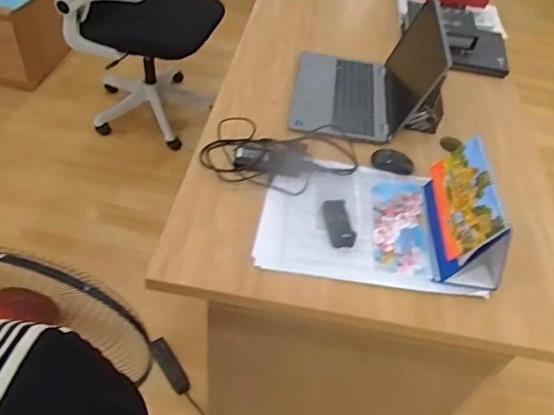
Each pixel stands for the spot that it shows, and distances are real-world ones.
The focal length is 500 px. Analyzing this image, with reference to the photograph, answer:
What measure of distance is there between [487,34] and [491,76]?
0.396 feet

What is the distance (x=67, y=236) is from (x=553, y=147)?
83.62 inches

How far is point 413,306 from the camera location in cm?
83.9

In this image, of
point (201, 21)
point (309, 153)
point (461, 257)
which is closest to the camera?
point (461, 257)

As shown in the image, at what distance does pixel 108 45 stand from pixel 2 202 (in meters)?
0.703

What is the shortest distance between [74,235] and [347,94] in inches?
45.95

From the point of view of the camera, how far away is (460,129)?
1255mm

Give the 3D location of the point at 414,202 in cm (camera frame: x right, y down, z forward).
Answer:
(28.2, -1.1, 102.1)

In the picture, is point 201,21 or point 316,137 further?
point 201,21

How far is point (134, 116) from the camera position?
2.169 m

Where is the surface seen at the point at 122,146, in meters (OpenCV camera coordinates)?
(-0.653, -0.258, 2.100)

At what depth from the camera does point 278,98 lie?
122.2 cm

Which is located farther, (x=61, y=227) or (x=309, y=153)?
(x=61, y=227)

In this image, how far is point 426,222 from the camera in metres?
0.986

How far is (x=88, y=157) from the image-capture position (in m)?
2.063

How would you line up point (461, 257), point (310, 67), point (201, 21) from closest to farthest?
1. point (461, 257)
2. point (310, 67)
3. point (201, 21)

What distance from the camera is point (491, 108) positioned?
1399mm

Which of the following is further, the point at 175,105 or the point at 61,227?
the point at 175,105

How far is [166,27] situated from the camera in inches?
68.71

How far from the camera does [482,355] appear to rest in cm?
92.4

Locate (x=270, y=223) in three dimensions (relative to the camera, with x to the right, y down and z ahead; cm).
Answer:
(-1.3, 3.1, 95.3)

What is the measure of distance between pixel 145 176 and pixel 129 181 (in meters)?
0.070

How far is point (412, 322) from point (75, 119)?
70.90 inches
